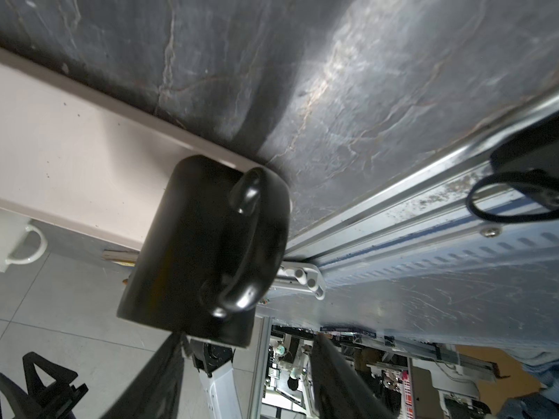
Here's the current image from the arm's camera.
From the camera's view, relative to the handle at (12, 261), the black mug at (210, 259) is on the right.
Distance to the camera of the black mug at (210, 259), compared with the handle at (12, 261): closer.
